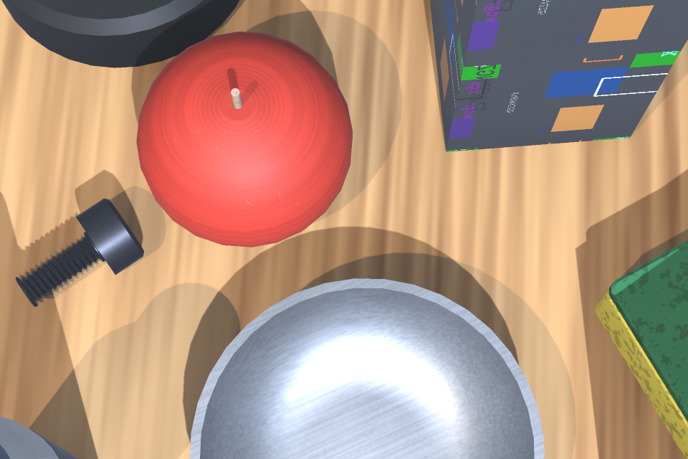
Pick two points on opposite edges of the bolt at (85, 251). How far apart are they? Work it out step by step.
Physical size ≈ 4.0 cm
Opposite edges: (24, 293), (127, 224)
Apparent size = √((127 - 24)² + (293 - 224)²) = 124 px
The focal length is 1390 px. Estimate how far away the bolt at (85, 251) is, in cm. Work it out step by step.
Distance = focal length × physical size / apparent size = 1390 × 4.0 / 124 = 44.8 cm
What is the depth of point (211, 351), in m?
0.451
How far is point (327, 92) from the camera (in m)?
0.421
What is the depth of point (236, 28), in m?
0.482
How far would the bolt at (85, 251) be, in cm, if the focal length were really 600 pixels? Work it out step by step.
Distance = focal length × physical size / apparent size = 600 × 4.0 / 124 = 19.4 cm
